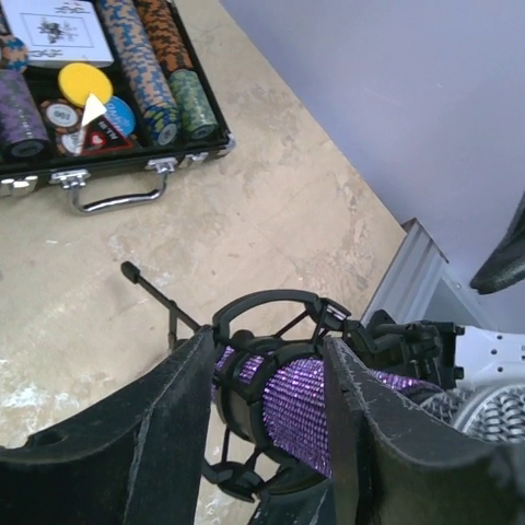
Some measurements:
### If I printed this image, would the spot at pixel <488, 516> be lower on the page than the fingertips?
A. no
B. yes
B

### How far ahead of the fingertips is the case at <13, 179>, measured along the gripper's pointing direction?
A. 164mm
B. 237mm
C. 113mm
B

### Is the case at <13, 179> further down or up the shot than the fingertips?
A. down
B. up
B

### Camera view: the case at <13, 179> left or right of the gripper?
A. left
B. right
A

